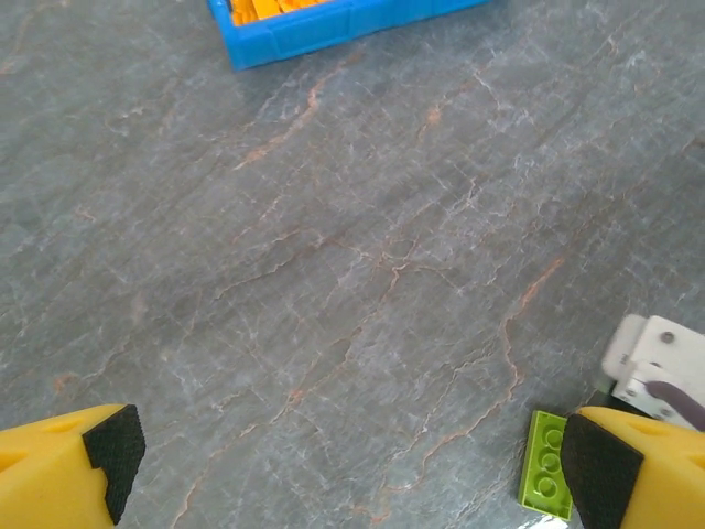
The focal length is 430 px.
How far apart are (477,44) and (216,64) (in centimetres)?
25.5

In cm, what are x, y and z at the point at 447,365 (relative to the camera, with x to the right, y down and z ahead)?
(7.6, 7.6, 32.8)

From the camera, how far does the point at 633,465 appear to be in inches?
2.83

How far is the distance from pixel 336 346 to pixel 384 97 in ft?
0.766

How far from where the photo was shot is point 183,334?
1.113 feet

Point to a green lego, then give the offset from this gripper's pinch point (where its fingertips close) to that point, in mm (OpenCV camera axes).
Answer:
(548, 463), offset (138, 102, 204)

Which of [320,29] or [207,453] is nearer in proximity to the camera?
[207,453]

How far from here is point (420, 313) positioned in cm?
34.0

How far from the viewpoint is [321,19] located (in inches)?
14.43

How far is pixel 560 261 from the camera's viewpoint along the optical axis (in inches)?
13.84

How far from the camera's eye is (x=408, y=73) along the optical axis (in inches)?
16.16

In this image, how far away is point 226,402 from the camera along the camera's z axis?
1.060ft

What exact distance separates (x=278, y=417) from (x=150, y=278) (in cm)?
15.4

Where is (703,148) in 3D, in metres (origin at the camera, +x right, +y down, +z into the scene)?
(0.315, -0.104, 0.380)

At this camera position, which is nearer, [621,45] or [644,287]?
[644,287]

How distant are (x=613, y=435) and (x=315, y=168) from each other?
334mm

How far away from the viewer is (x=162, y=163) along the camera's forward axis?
0.386 m

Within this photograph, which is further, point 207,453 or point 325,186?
point 325,186
